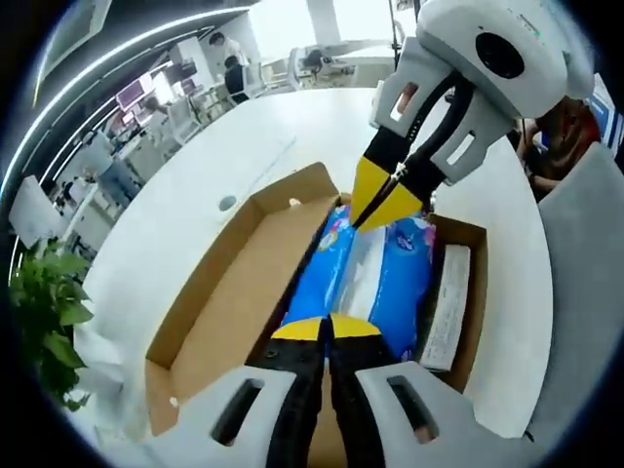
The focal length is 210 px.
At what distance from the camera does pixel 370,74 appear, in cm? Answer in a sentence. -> I'd say 197.6 cm.
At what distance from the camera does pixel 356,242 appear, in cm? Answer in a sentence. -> I'd say 14.8 cm.
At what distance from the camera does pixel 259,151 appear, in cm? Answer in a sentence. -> I'd say 48.4 cm.
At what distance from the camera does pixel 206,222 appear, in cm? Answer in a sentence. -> I'd say 35.9 cm.
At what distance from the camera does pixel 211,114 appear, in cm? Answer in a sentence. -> I'd say 302.8 cm.
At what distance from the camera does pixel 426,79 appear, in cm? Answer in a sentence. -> I'd say 8.1 cm.
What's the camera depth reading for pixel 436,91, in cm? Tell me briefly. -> Somewhere near 8.3 cm.
